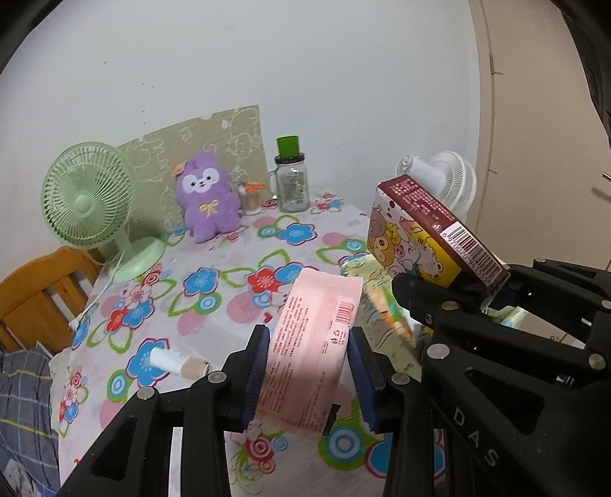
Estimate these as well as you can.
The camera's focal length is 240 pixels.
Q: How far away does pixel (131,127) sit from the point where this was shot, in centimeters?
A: Maybe 44.7 cm.
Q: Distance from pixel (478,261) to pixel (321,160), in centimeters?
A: Estimated: 70.1 cm.
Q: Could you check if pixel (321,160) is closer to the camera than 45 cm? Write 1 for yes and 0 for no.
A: 0
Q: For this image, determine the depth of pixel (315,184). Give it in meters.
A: Close to 0.755 m.
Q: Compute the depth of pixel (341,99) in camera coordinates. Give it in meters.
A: Estimated at 0.646 m.
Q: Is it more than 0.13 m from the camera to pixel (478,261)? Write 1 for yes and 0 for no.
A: 0
